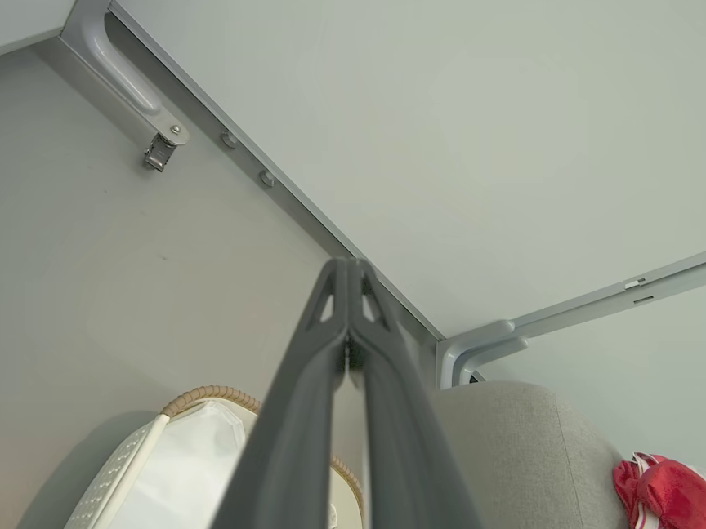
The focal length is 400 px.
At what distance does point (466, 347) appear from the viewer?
913 mm

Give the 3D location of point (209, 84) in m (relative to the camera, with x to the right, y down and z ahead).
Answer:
(-0.230, -0.290, 0.628)

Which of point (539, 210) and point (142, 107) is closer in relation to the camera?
point (142, 107)

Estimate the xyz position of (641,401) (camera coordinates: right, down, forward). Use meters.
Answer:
(0.674, 0.320, 0.964)

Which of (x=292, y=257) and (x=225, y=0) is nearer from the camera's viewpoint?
(x=225, y=0)

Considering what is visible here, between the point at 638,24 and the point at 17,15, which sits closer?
the point at 17,15

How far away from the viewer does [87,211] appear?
45.8 centimetres

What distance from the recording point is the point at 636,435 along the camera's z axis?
3.437 ft

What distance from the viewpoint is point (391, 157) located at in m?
0.672

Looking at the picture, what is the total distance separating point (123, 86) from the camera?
515 millimetres

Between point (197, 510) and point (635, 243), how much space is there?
76.8 centimetres

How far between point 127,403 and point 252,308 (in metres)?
0.219

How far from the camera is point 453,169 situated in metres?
0.669

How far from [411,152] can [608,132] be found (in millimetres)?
285

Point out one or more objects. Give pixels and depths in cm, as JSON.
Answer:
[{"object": "seat", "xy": [523, 458], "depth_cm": 54.1}, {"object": "clothing", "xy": [671, 507], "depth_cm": 49.3}]

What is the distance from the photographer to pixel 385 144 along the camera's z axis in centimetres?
65.7

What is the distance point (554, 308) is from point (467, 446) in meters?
0.384

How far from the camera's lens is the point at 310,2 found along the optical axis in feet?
1.743
